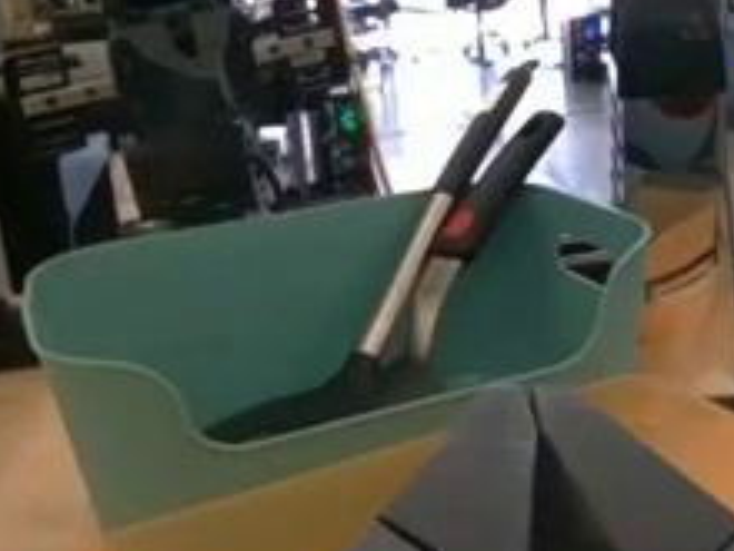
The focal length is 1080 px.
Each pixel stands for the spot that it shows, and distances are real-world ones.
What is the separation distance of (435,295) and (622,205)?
111mm

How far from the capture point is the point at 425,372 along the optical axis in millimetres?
564

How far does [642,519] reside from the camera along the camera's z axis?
0.243 feet

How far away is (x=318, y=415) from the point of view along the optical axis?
1.808 feet

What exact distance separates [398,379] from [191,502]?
0.538 feet

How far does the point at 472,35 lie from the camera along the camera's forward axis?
4.894m

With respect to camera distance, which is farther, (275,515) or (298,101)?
(298,101)

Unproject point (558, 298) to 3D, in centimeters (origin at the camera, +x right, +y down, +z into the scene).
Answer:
(10.2, 1.2, 56.3)

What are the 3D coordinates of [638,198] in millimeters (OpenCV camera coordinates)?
(145, -41, 565)

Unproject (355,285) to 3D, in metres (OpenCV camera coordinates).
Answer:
(-0.005, 0.005, 0.610)

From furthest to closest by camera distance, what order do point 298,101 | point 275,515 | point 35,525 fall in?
point 298,101, point 35,525, point 275,515

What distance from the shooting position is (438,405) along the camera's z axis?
44.7cm

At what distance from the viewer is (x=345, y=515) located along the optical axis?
1.327 ft

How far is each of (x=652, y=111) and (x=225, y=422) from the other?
279 millimetres

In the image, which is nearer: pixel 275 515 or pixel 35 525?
pixel 275 515

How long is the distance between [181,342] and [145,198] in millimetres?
183

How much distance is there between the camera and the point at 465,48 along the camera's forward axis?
487.9cm

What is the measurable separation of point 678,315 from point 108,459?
1.005 ft

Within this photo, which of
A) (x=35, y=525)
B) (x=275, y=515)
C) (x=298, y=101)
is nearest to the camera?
(x=275, y=515)

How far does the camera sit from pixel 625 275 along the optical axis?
461 millimetres

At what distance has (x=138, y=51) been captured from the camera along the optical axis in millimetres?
560

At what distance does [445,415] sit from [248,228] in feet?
0.609
